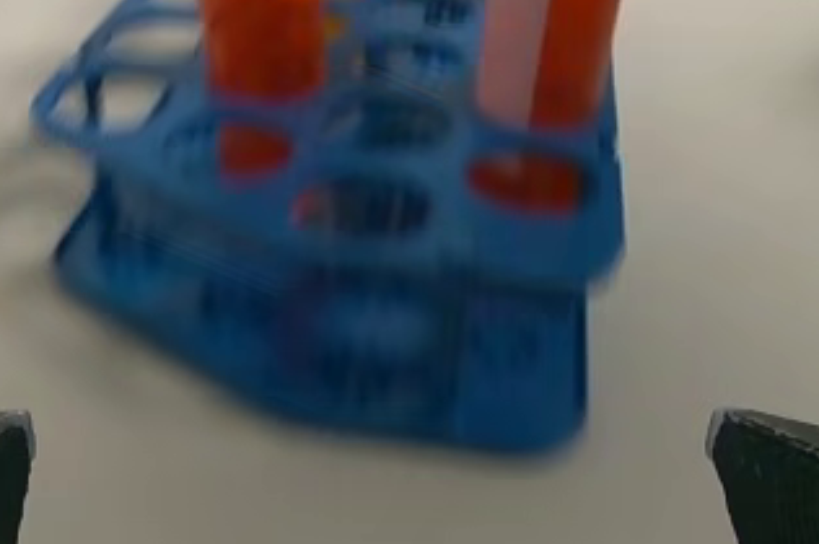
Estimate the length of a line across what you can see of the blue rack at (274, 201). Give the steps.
True size ~ 13.4 cm
Edge pixels: (66, 234), (612, 148)
Apparent size = sqrt((612 - 66)**2 + (234 - 148)**2) = 553 px
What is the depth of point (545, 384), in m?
0.22
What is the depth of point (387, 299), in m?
0.23
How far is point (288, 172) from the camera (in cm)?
21.1
